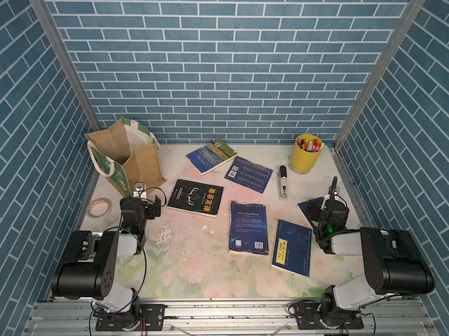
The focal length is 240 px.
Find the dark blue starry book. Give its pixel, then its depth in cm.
(248, 226), 94.7 cm
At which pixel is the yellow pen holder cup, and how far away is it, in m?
(302, 161), 1.070 m
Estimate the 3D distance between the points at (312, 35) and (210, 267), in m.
0.897
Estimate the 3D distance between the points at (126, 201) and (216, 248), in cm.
36.9
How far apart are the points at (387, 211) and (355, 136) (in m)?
0.370
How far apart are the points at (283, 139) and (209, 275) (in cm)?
75.5
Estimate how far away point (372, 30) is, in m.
0.864
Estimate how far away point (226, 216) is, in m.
0.978
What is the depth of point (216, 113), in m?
1.136
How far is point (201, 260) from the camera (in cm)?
86.6
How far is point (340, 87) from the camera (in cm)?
102.8
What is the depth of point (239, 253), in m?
0.877
